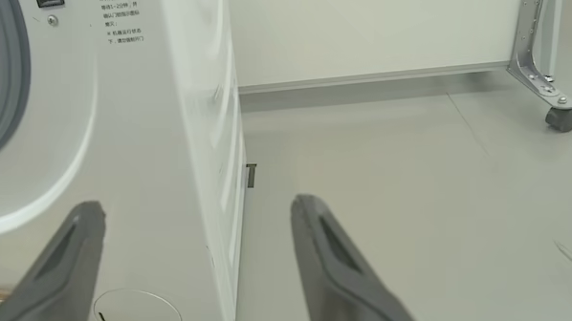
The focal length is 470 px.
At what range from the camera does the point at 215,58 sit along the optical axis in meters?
0.607

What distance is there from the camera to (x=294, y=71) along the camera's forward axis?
1130mm

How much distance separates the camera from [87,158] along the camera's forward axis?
434 millimetres

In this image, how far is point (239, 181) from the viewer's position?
2.731 feet

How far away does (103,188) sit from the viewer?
1.489 ft

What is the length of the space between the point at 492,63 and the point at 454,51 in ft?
0.307

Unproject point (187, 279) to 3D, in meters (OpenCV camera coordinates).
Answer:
(-0.114, 0.138, 0.530)

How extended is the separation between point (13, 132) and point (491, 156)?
86.7 cm

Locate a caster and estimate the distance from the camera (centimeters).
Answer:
[563,118], 103.8 centimeters

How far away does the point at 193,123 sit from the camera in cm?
44.0

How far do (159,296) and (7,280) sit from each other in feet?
0.634

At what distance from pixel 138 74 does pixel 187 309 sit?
30.8 centimetres

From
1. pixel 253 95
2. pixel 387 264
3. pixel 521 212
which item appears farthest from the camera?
pixel 253 95

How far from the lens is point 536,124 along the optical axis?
3.555ft

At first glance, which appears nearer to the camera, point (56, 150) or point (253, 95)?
point (56, 150)

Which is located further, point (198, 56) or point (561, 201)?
point (561, 201)

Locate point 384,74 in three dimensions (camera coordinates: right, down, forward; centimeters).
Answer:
(21.7, -19.7, 115.0)

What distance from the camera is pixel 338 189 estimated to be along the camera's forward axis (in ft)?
3.039
